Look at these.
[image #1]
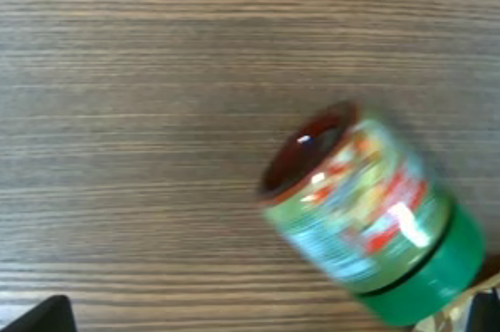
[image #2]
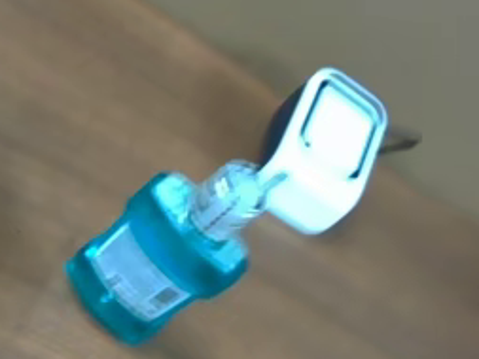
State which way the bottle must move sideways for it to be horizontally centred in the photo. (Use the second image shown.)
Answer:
right
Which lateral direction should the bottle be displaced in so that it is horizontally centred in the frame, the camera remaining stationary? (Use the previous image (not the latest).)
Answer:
left
